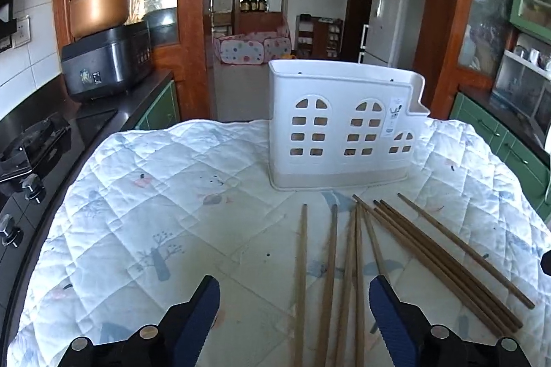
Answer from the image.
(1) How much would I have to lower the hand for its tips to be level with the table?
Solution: 9.1 cm
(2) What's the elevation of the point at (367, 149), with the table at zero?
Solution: 5.5 cm
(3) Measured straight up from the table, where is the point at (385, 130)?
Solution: 8.0 cm
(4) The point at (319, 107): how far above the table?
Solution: 10.7 cm
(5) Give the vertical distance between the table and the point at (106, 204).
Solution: 0.0 cm
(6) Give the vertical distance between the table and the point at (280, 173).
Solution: 2.2 cm
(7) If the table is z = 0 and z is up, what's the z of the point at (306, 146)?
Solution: 5.9 cm
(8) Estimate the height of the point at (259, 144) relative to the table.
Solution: 0.0 cm
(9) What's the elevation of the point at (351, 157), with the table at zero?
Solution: 4.4 cm
